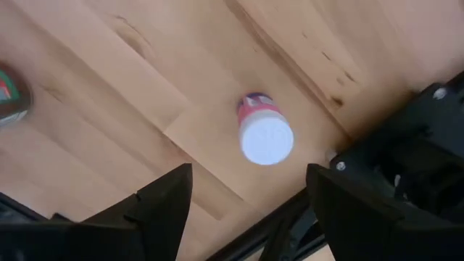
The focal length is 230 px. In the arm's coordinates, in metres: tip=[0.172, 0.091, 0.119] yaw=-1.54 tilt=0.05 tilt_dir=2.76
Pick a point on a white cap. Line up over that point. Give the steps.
White cap: pixel (266, 133)
Going straight down, the gripper lands at: (246, 121)
Offset right in the image ≈ 0.014 m
Offset up in the image ≈ -0.004 m
Image right, in the arm's axes = (cos(yaw), sin(yaw)) = (cos(-1.54), sin(-1.54)) = (0.031, -1.000)
Image up, in the arm's axes = (-sin(yaw), cos(yaw)) = (1.000, 0.031)
Move = offset right × image right + offset up × image up = 0.014 × (0.031, -1.000) + (-0.004) × (1.000, 0.031) = (-0.004, -0.014) m
New position = tip + move = (0.172, 0.091) + (-0.004, -0.014) = (0.168, 0.077) m
Length of the move = √((-0.004)² + (-0.014)²) = 0.015 m
Already lined up (within 0.02 m)? 0.015 < 0.02, so yes
